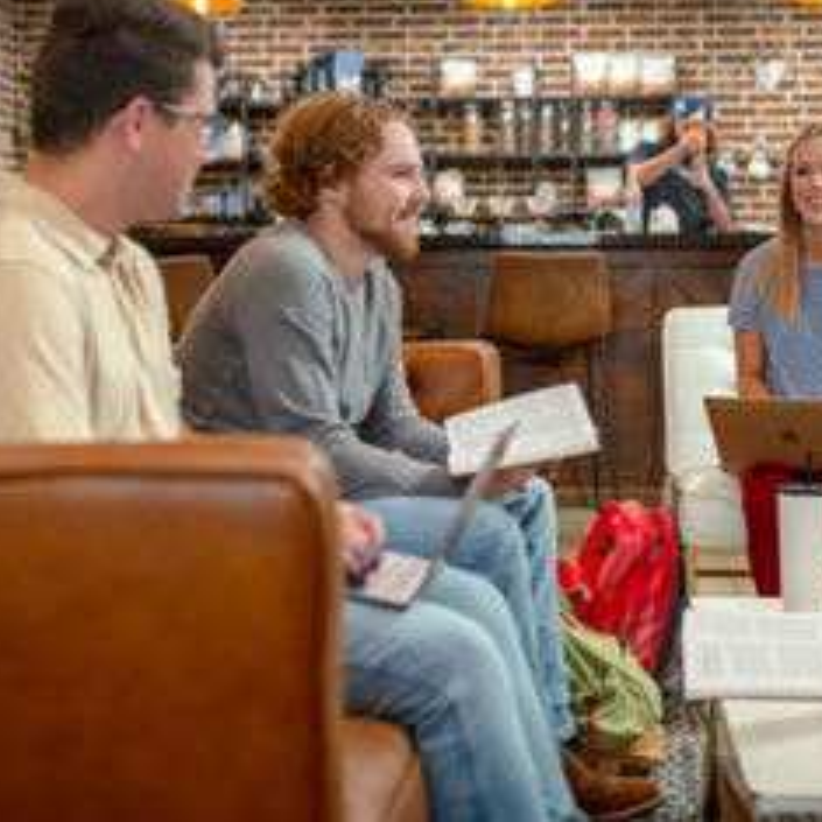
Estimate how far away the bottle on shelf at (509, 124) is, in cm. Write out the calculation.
Edge pixels: (507, 100), (509, 153)
True size ≈ 31.5 cm
Apparent size = √((509 − 507)² + (153 − 100)²) = 53 px
Focal length ≈ 1330 px
Depth = focal length × true size / apparent size = 1330 × 31.5 / 53 = 790.5 cm
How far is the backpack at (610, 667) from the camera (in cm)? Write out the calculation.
Edge pixels: (563, 594), (583, 750)
True size ≈ 27.3 cm
Apparent size = √((583 − 563)² + (750 − 594)²) = 157 px
Depth = focal length × true size / apparent size = 1330 × 27.3 / 157 = 231.3 cm
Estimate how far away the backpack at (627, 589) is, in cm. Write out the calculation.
Edge pixels: (657, 507), (657, 679)
True size ≈ 35.7 cm
Apparent size = 679 − 507 = 172 px
Depth = focal length × true size / apparent size = 1330 × 35.7 / 172 = 276.1 cm
